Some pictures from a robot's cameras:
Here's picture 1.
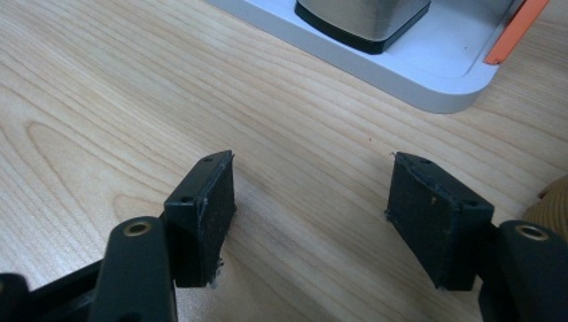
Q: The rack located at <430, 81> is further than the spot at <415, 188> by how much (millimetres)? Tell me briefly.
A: By about 44 mm.
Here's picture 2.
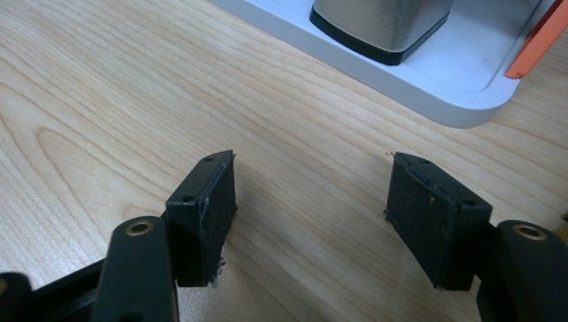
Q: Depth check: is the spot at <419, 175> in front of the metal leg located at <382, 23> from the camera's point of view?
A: Yes
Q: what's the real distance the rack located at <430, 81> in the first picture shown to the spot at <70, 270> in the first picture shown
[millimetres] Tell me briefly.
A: About 152 mm, straight-line.
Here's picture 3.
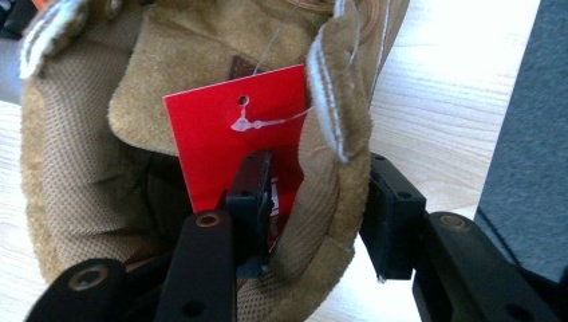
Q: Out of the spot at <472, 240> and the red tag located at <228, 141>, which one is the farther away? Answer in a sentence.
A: I think the red tag located at <228, 141>.
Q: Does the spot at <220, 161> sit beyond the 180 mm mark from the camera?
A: No
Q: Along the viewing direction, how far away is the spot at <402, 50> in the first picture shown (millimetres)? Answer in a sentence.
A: The spot at <402, 50> in the first picture shown sits about 135 mm away.
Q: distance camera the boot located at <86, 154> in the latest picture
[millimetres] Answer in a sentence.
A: The depth is 119 mm.
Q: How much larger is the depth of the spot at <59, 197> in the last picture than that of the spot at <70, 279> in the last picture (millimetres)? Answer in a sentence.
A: My estimate is 47 mm.
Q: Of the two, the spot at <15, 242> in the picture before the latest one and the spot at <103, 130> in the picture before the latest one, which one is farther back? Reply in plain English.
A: Probably the spot at <103, 130> in the picture before the latest one.
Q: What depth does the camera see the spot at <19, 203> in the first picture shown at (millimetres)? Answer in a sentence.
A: It's roughly 107 mm from the lens.
